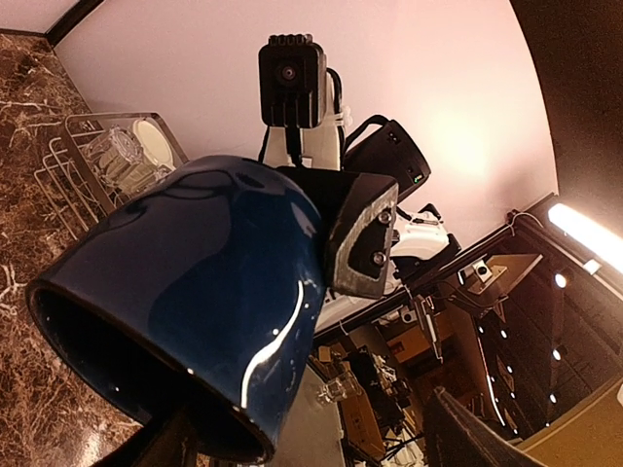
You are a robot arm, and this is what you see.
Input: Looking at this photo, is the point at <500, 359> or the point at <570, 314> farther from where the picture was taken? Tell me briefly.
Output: The point at <500, 359> sits farther back.
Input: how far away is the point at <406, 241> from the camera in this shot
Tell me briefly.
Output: That's 15.9 inches.
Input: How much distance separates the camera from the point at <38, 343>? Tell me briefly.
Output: That's 9.7 inches.
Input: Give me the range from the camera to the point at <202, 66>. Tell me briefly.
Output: 23.4 inches or so.
